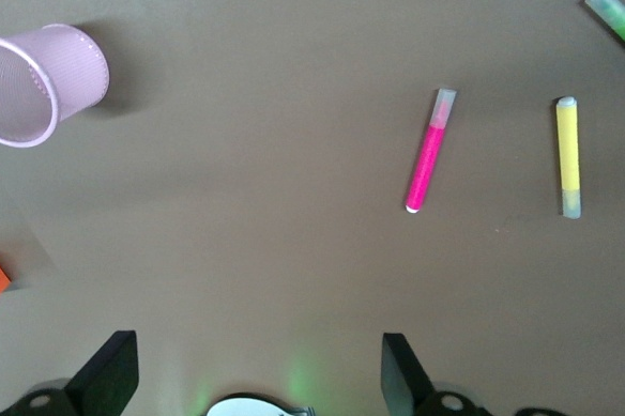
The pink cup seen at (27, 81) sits 15.9 in from the camera.
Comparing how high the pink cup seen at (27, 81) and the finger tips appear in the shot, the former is higher.
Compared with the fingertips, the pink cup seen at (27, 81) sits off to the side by 9.6 in left.
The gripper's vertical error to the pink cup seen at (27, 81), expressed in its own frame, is 6.2 in up.
